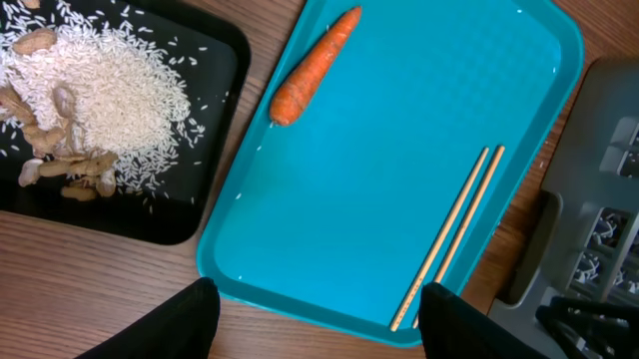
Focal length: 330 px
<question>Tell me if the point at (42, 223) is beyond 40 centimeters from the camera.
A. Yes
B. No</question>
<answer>B</answer>
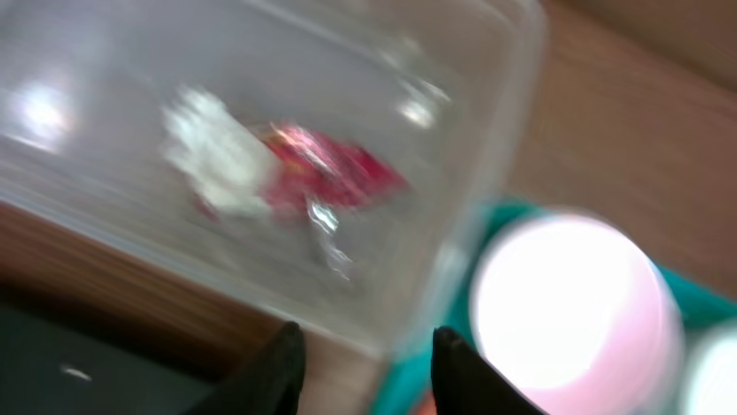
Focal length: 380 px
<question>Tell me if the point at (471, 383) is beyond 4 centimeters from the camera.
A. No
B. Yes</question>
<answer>B</answer>
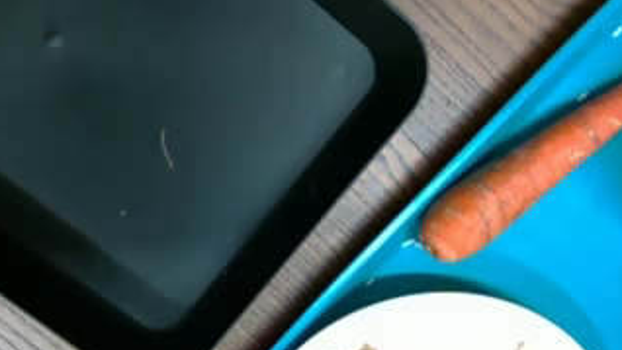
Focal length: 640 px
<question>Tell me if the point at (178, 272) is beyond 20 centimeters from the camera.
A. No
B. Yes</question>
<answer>B</answer>
